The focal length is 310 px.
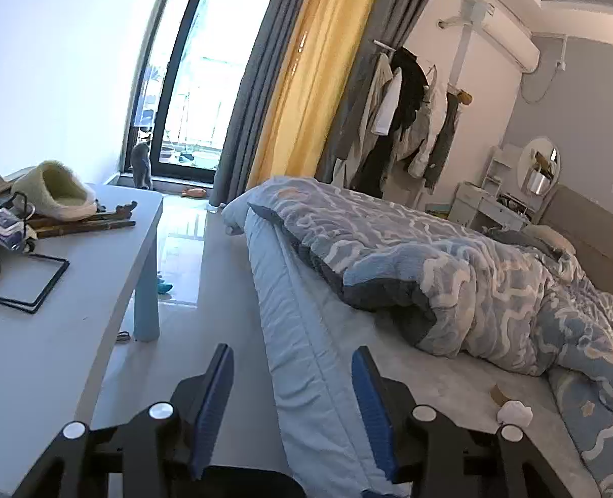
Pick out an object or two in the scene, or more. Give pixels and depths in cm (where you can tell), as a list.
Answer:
- bin (245, 491): 38.1 cm
- white crumpled tissue (514, 413): 34.6 cm
- small brown scrap (498, 394): 41.3 cm
- blue patterned quilt (473, 268): 47.5 cm
- cat (142, 166)
- grey table (17, 369)

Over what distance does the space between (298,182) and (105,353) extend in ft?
2.842

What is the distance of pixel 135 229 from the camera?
52.5 centimetres

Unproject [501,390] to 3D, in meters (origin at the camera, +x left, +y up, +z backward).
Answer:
(-0.340, -0.233, -0.418)

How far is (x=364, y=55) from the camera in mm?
1715

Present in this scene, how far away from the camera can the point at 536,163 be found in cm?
204.3

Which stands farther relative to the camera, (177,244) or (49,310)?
(177,244)

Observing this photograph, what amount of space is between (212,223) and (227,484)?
5.038 feet

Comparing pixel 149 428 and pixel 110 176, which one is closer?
pixel 149 428

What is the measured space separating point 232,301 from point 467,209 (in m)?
2.142

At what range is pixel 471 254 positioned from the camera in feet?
1.653

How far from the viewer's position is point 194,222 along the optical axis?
169.2cm

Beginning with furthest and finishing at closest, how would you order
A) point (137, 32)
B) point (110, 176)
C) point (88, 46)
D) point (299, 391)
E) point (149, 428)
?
point (110, 176), point (137, 32), point (88, 46), point (299, 391), point (149, 428)

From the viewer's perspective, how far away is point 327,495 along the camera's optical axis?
1.077ft

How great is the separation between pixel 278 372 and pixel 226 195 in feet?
5.076

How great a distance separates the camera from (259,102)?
1.730 metres

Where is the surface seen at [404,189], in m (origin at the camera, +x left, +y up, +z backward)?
(-0.761, 0.469, -2.325)

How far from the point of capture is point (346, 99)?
1783mm
